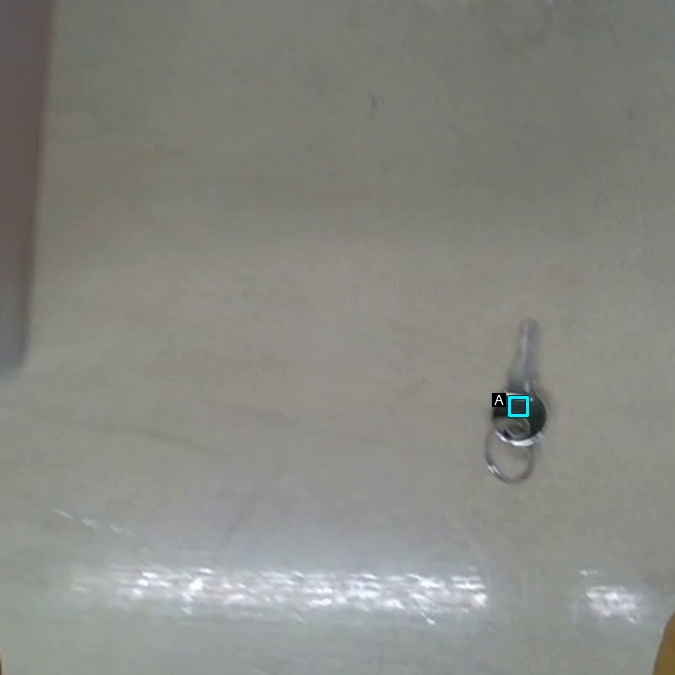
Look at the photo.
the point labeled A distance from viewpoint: 0.168 m
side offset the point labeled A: 0.048 m to the right
